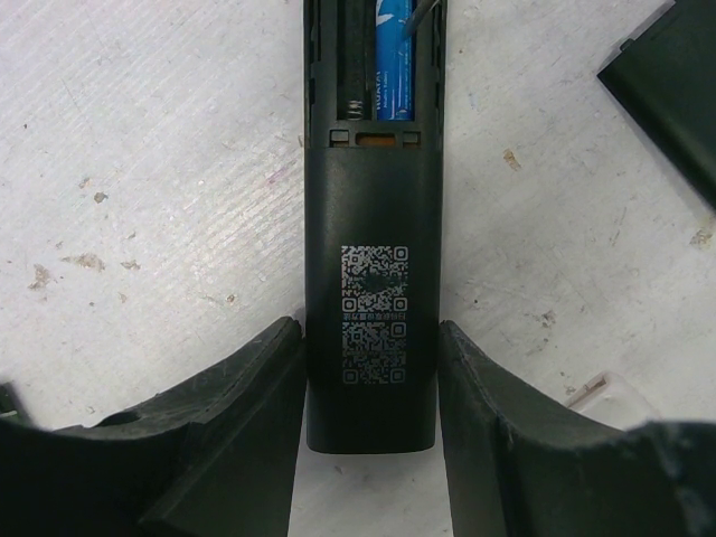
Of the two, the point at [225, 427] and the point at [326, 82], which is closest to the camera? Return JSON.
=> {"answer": "point at [225, 427]"}
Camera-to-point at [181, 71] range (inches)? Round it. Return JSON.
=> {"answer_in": 6}
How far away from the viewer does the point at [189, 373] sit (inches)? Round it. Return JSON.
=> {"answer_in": 6}
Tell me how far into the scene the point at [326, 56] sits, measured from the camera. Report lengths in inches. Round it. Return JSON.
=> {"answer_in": 5}
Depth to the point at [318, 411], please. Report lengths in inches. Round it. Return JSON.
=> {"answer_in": 6}
